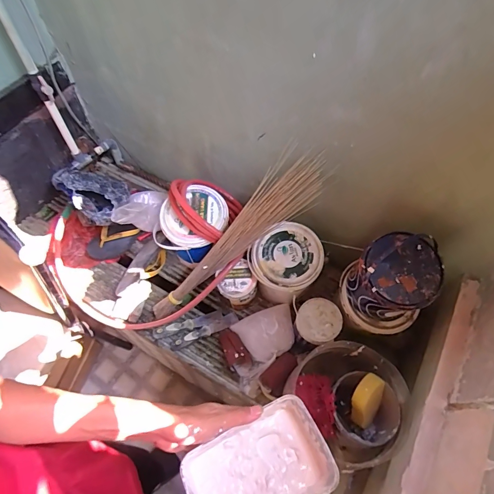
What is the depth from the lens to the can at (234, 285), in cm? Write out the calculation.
Opposite edges: (247, 261), (218, 291)
Real size parallel to the image plane ≈ 11.1 cm
Apparent size = √((247 − 218)² + (291 − 261)²) = 42 px
Focal length ≈ 350 px
Distance = focal length × real size / apparent size = 350 × 11.1 / 42 = 92.5 cm
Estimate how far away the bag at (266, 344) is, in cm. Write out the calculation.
Opposite edges: (255, 312), (254, 396)
Real size parallel to the image plane ≈ 22.7 cm
Apparent size = √((255 − 254)² + (396 − 312)²) = 84 px
Distance = focal length × real size / apparent size = 350 × 22.7 / 84 = 94.6 cm
